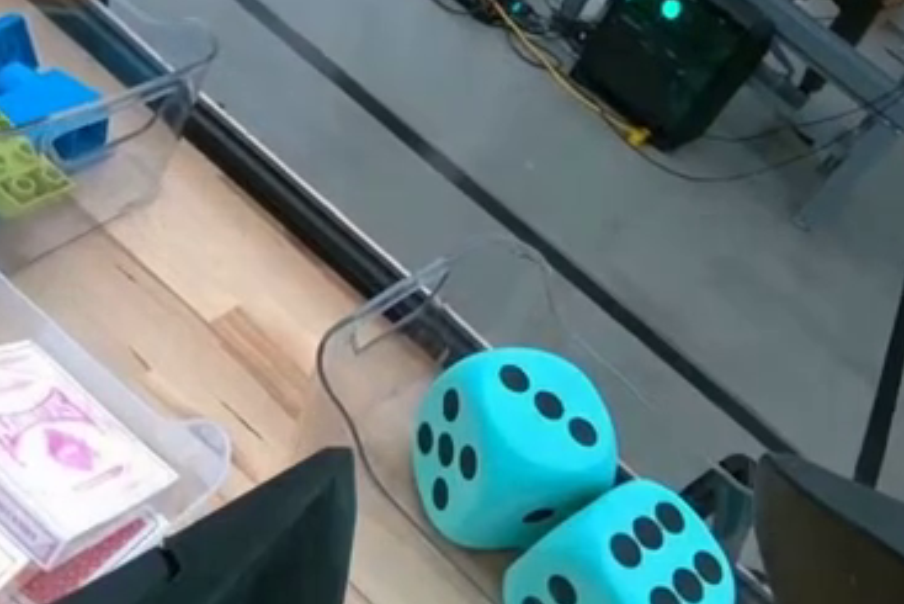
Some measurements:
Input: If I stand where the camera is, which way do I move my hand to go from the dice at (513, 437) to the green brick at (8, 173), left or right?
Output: left
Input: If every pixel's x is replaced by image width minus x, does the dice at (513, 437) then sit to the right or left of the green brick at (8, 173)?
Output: left
